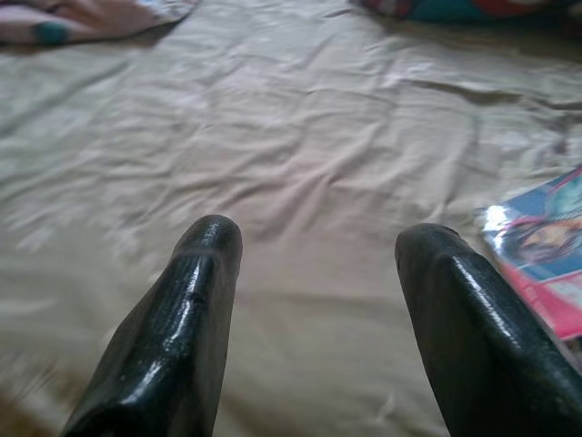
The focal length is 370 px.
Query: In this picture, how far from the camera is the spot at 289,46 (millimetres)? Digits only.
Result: 693
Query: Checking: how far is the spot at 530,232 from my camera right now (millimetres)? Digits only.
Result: 416
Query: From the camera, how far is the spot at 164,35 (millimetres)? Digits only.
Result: 660
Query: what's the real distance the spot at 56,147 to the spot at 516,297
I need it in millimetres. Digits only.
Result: 502
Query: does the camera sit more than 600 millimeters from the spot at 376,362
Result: No.
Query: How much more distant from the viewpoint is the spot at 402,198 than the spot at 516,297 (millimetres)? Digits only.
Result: 377
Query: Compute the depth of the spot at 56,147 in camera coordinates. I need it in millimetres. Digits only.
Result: 437
